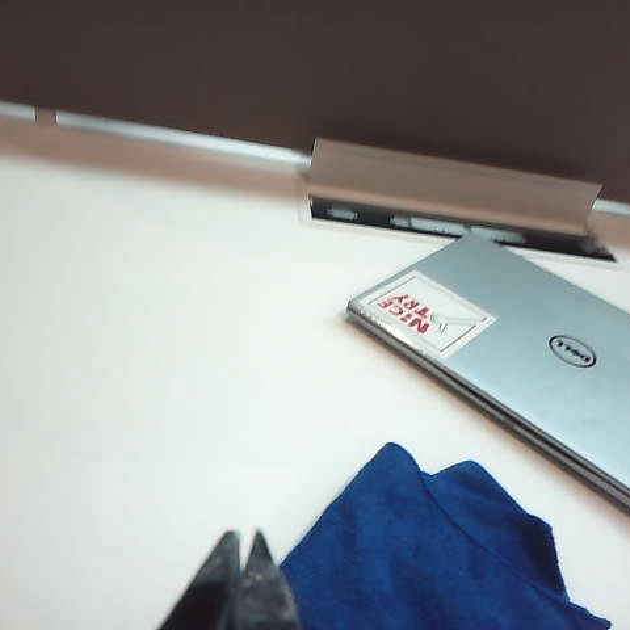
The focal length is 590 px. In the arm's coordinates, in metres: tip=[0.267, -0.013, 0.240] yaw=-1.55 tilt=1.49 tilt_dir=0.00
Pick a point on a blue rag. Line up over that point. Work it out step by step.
Blue rag: pixel (429, 553)
Where the gripper would land: below the picture
Offset right in the picture ≈ 0.113 m
Offset up in the picture ≈ 0.146 m
Picture right, in the arm's axes = (cos(yaw), sin(yaw)) = (cos(-1.55), sin(-1.55)) = (0.021, -1.000)
Picture up, in the arm's axes = (-sin(yaw), cos(yaw)) = (1.000, 0.021)
Move = offset right × picture right + offset up × picture up = 0.113 × (0.021, -1.000) + 0.146 × (1.000, 0.021) = (0.148, -0.110) m
Goal = tip + move = (0.267, -0.013) + (0.148, -0.110) = (0.415, -0.123) m
Length of the move = √(0.148² + (-0.110)²) = 0.184 m
Lined up to begin with (within 0.02 m)? 0.184 ≥ 0.02, so no
